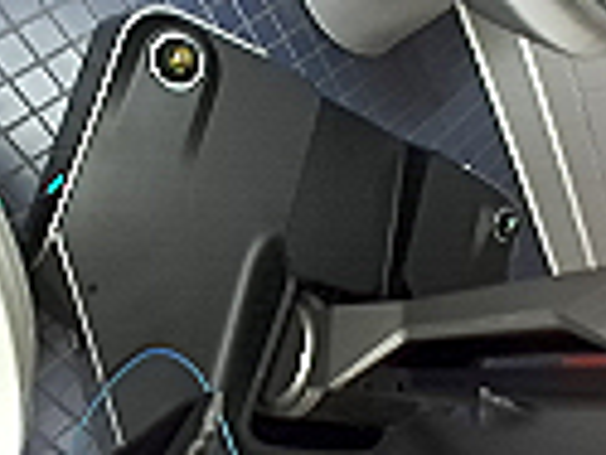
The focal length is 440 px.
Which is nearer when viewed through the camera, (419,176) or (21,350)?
(21,350)

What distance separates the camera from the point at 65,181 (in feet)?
1.243

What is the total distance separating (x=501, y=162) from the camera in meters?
1.132

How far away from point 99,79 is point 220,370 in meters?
0.311

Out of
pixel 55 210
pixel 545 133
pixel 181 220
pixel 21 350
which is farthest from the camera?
pixel 545 133

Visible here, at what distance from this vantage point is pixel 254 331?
444mm

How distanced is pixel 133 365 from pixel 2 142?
1.329ft

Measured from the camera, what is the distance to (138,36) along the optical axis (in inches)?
15.66

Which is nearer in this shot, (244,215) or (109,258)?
(109,258)

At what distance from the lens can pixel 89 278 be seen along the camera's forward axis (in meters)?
0.375

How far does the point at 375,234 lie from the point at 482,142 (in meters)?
0.628

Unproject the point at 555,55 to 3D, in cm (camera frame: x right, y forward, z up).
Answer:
(52.2, 94.2, 35.8)

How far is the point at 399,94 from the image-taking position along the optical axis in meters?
0.939

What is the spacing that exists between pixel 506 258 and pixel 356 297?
0.925ft

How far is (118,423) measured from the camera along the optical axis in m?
0.386

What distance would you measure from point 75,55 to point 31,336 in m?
0.491

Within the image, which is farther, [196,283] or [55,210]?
[196,283]

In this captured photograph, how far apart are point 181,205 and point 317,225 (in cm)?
18.7

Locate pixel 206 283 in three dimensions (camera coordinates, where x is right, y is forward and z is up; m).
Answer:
(-0.100, 0.437, -0.057)

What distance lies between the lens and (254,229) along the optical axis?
1.531ft

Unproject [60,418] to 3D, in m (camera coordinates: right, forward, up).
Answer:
(-0.381, 0.648, -0.301)

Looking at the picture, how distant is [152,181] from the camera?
40.9 cm

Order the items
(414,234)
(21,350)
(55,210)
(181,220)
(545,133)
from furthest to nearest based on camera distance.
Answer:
1. (545,133)
2. (414,234)
3. (181,220)
4. (55,210)
5. (21,350)
